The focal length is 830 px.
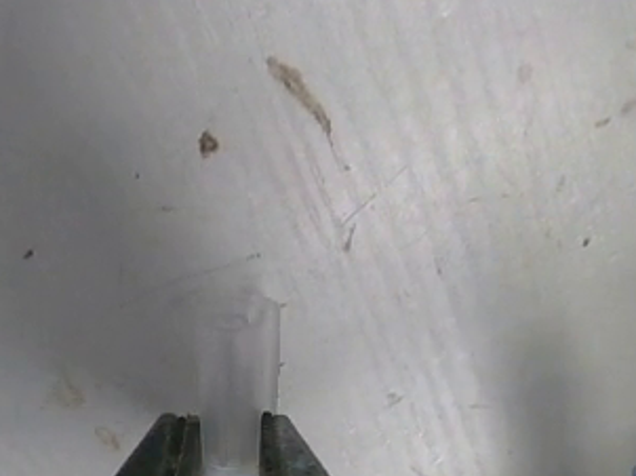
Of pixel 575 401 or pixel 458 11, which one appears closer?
pixel 458 11

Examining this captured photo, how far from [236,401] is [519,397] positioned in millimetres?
55

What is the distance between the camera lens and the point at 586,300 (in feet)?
0.51

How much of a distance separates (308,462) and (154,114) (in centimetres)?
5.8

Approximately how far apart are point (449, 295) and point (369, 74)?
4.3 centimetres

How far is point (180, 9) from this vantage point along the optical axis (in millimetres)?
124

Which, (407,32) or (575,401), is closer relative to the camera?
(407,32)

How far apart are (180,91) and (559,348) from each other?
0.09 m

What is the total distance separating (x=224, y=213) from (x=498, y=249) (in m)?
0.05

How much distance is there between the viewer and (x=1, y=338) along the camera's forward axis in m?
0.14

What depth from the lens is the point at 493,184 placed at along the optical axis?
0.471ft

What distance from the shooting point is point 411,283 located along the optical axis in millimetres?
149

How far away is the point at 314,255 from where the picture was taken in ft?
0.47

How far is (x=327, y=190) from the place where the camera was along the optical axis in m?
0.14

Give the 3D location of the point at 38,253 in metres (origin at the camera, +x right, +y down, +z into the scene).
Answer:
(-0.047, 0.003, 0.135)

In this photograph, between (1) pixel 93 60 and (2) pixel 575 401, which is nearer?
(1) pixel 93 60

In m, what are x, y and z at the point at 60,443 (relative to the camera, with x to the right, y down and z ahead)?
(-0.049, 0.039, 0.150)

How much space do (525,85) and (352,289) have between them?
0.04m

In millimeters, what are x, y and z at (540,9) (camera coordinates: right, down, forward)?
(33, -34, 133)

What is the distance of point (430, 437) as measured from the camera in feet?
0.53

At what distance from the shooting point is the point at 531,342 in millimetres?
157
